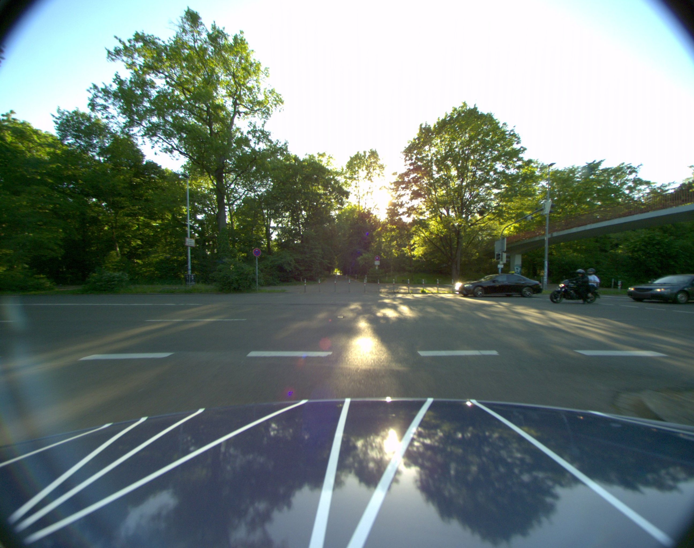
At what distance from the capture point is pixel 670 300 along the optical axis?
41.0 feet

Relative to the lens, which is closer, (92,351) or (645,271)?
(92,351)

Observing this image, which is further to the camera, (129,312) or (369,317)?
(129,312)

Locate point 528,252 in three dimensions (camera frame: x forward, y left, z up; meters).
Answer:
(38.27, -28.34, 3.82)

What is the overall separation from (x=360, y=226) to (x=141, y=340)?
39.7 metres

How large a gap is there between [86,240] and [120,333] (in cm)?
2907

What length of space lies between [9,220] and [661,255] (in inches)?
2013

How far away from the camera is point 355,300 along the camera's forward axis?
1305 cm

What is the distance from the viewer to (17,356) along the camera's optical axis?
4855 millimetres

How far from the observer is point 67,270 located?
24749 mm

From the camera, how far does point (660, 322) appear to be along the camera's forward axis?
7.45 metres

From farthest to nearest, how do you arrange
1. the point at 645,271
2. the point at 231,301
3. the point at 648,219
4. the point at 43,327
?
the point at 645,271 > the point at 648,219 > the point at 231,301 > the point at 43,327

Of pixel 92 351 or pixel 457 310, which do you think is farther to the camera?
pixel 457 310

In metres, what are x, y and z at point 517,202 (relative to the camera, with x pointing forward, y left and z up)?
(29.28, -20.31, 8.92)

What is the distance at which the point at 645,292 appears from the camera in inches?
463

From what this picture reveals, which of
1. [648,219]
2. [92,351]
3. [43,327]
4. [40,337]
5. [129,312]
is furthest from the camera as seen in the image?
[648,219]

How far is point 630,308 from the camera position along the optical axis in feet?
32.6

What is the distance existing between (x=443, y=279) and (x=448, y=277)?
6214mm

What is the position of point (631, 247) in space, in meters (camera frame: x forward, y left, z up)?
(23.56, -27.38, 2.78)

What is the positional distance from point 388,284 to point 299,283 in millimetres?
9521

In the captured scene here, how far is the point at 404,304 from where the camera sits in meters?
11.0

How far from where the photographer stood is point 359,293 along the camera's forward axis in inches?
650

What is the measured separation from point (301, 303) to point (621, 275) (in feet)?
96.6
